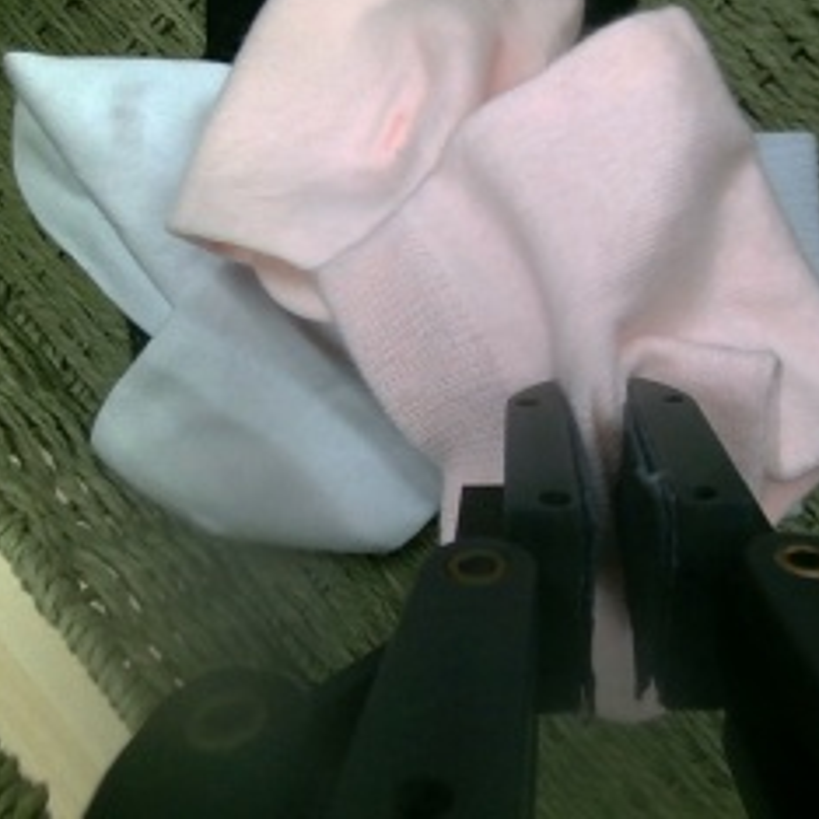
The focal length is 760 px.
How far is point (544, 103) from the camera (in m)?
0.12
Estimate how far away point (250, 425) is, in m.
0.19
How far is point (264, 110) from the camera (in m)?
0.16
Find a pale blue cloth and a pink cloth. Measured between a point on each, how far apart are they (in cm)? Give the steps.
Pale blue cloth: pixel (222, 435), depth ≈ 19.1 cm
Pink cloth: pixel (575, 243), depth ≈ 11.6 cm
Gap across the image ≈ 9.0 cm
Depth gap = 19.1 - 11.6 = 7.5 cm
Straight-line distance = √(gap across the image² + depth gap²) = √(9.0² + 7.5²) = 11.7 cm
